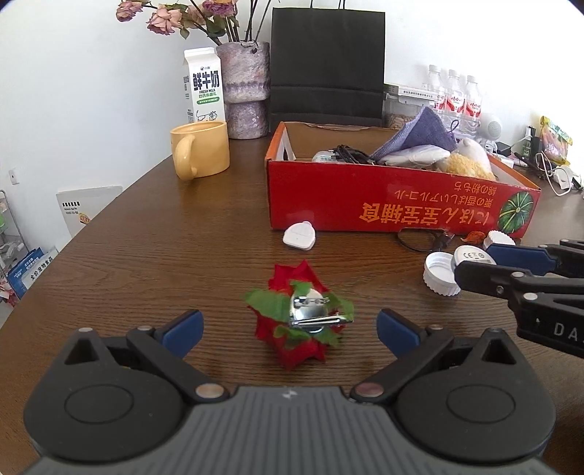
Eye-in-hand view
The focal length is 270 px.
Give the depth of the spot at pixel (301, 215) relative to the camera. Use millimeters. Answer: 256
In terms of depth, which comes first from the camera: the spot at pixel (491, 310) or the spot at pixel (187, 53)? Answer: spot at pixel (491, 310)
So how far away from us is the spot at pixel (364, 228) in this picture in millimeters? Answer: 263
